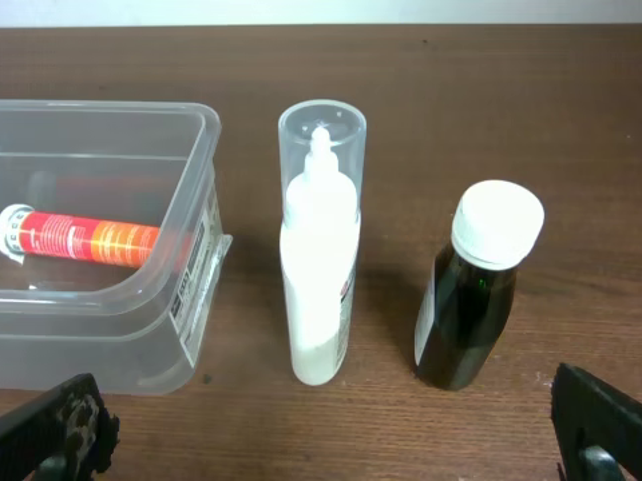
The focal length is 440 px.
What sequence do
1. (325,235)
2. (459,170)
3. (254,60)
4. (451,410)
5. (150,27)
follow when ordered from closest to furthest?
(325,235)
(451,410)
(459,170)
(254,60)
(150,27)

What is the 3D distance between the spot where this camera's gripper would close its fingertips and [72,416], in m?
0.046

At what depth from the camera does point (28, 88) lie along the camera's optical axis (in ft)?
1.484

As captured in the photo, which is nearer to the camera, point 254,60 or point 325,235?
point 325,235

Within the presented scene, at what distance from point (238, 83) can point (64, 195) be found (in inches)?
9.43

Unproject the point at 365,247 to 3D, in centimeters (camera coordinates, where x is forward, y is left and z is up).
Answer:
(29.6, -3.0, -0.5)

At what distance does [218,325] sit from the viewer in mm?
254

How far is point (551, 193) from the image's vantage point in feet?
1.098

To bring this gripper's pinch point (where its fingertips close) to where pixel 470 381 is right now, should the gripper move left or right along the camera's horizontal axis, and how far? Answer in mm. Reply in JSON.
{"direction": "right", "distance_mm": 79}

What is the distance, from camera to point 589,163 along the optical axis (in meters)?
0.360

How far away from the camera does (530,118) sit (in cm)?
40.8

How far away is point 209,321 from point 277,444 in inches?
3.23

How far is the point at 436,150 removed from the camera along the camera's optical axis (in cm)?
37.3

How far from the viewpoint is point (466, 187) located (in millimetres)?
340

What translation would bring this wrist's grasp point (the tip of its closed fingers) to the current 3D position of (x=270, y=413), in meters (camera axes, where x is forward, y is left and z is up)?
(0.124, 0.023, -0.053)

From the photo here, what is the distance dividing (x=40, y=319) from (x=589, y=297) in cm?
29.1

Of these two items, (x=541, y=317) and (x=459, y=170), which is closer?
(x=541, y=317)

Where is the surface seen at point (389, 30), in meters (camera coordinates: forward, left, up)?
(0.550, -0.087, 0.267)

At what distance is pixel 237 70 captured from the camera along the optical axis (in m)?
0.478

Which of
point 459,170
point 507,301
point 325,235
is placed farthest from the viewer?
point 459,170

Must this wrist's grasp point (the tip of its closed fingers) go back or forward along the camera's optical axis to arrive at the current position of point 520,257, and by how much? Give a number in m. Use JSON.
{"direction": "forward", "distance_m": 0.065}

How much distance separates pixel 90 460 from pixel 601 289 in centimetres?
29.0

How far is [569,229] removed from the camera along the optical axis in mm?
309

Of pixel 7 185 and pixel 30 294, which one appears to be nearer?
pixel 30 294

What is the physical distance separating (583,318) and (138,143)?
27.9cm

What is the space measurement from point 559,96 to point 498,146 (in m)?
0.121

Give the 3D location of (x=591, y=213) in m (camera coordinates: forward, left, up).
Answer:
(0.319, -0.197, 0.020)
